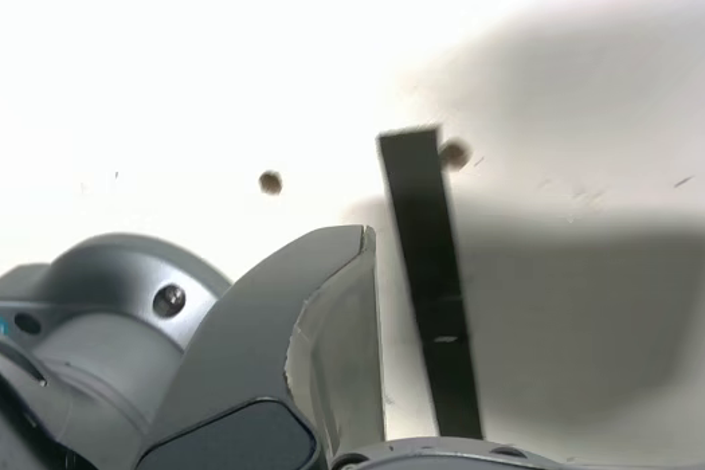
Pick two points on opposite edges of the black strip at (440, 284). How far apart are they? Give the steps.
Real span ≈ 1.9 cm
Opposite edges: (410, 289), (460, 281)
Span in pixels = sqrt((460 - 410)^2 + (289 - 281)^2) = 51 px
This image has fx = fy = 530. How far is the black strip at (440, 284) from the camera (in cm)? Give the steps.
Depth = focal length * real span / span in pixels = 530 * 1.9 / 51 = 19.7 cm
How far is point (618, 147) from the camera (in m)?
0.154
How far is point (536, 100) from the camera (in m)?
0.152
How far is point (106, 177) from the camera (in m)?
0.197
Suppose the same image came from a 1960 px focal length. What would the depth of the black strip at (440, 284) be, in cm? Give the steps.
Depth = focal length * real span / span in pixels = 1960 * 1.9 / 51 = 73.0 cm
